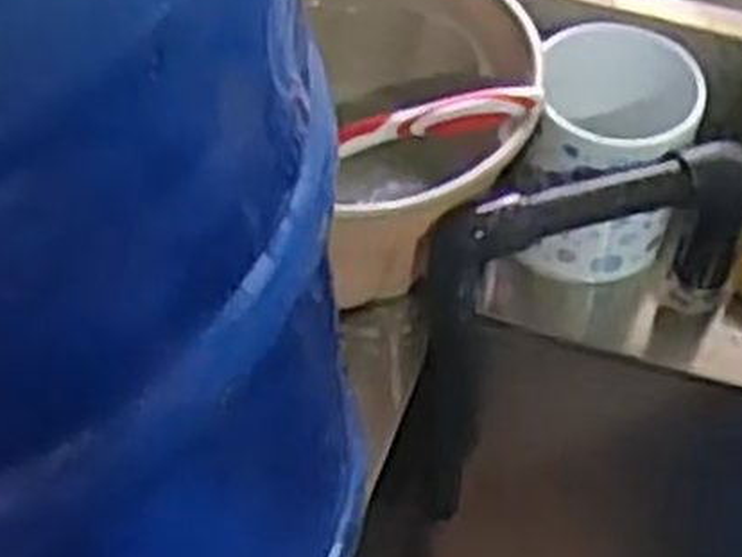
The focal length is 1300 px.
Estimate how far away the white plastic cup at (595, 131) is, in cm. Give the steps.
Edges: (632, 25), (575, 284)
True span ≈ 12.6 cm
Span in pixels = √((632 - 575)² + (284 - 25)²) = 265 px
Distance = focal length · true span / span in pixels = 1300 · 12.6 / 265 = 61.8 cm
